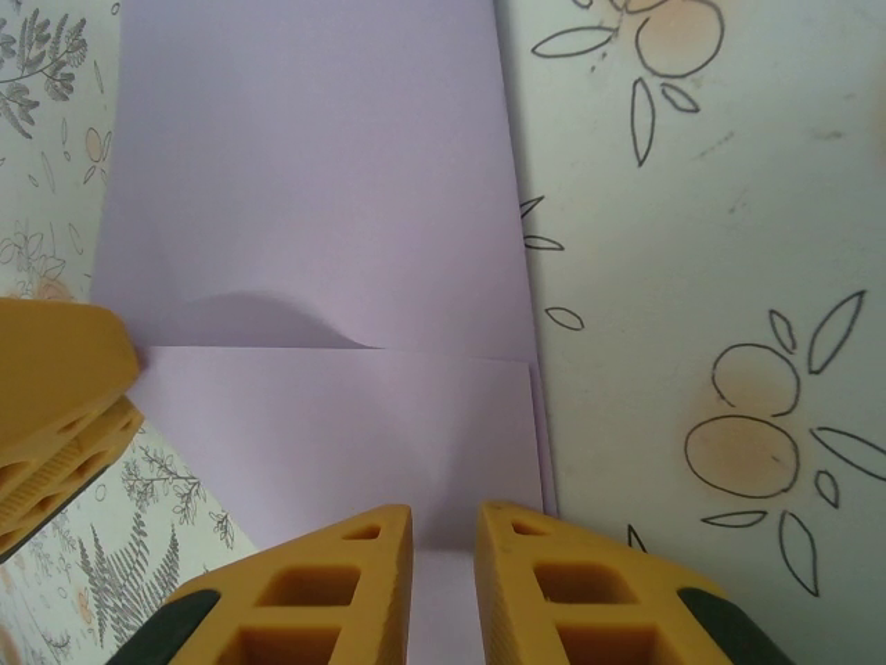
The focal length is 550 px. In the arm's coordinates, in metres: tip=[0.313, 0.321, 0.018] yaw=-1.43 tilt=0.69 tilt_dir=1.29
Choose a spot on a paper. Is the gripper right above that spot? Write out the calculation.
Paper: at (319, 180)
Spot straight below the gripper: (453, 525)
Error right in the image ≈ -0.031 m
Error up in the image ≈ 0.060 m
Image right, in the arm's axes = (cos(yaw), sin(yaw)) = (cos(-1.43), sin(-1.43)) = (0.140, -0.990)
Image up, in the arm's axes = (-sin(yaw), cos(yaw)) = (0.990, 0.140)
Move = error right × image right + error up × image up = -0.031 × (0.140, -0.990) + 0.060 × (0.990, 0.140) = (0.055, 0.039) m
Target = tip + move = (0.313, 0.321) + (0.055, 0.039) = (0.368, 0.360) m
Length of the move = √(0.055² + 0.039²) = 0.067 m
Lined up (within 0.02 m)? 0.067 ≥ 0.02, so no
